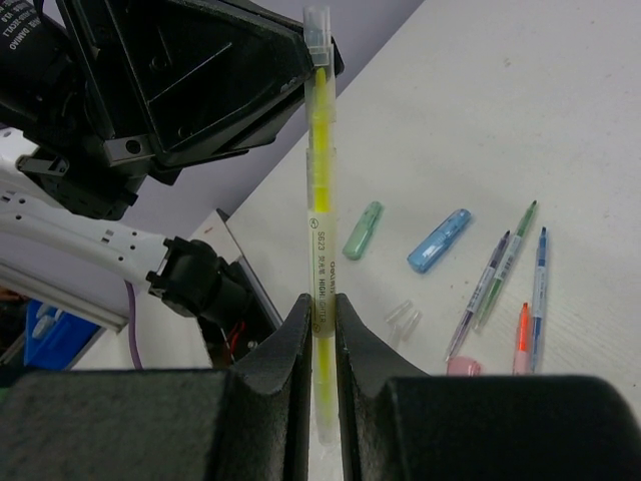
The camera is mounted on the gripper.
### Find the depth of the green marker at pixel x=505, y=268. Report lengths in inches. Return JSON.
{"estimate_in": 14.6}

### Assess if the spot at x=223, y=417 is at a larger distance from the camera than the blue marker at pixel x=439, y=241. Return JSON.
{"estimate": false}

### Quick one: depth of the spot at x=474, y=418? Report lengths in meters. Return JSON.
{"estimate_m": 0.031}

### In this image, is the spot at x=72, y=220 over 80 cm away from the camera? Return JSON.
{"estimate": false}

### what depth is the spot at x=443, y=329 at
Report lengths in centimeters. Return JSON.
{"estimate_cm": 38.4}

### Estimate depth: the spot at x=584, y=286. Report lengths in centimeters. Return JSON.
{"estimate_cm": 32.7}

